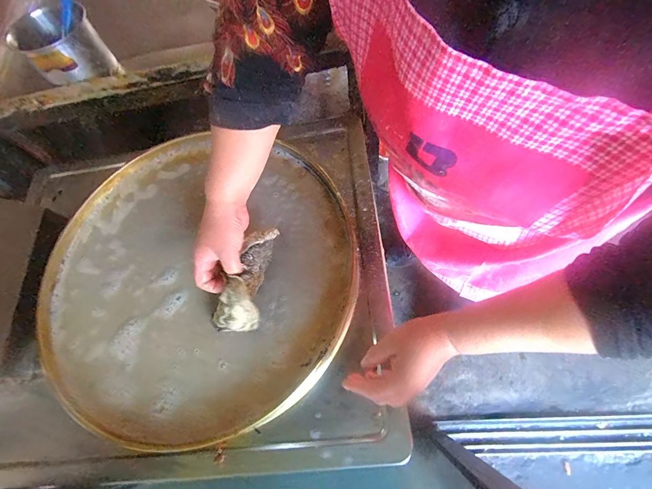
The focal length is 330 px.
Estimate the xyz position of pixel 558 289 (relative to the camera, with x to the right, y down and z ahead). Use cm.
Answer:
(22.9, 4.4, 32.2)

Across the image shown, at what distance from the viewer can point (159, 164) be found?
0.65 m

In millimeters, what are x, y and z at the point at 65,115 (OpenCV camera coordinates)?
(-542, -269, 683)

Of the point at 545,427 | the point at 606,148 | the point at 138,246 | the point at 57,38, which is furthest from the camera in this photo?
the point at 545,427

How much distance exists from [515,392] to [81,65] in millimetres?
1447

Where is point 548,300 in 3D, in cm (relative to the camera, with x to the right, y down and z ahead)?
(21.9, 5.6, 32.2)

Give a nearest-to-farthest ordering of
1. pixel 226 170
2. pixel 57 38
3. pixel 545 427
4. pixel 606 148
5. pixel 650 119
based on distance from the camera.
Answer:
pixel 650 119 < pixel 606 148 < pixel 226 170 < pixel 57 38 < pixel 545 427

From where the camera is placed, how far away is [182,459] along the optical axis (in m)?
0.48

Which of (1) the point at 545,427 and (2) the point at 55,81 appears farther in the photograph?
(1) the point at 545,427

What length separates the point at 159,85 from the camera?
2.215 feet

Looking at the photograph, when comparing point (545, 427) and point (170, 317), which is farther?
point (545, 427)

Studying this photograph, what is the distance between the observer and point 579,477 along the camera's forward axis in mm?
954

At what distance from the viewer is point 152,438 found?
0.45 metres

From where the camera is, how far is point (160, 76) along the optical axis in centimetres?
66.2

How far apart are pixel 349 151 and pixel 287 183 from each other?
14.1 centimetres

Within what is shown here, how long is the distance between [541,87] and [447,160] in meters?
0.09

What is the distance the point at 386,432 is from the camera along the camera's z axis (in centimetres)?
46.0

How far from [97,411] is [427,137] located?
55.4 centimetres

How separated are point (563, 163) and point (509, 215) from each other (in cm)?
8.0

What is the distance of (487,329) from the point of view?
0.34 m

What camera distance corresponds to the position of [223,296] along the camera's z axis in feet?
1.40

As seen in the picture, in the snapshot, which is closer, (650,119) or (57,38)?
(650,119)

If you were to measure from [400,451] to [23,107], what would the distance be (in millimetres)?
982
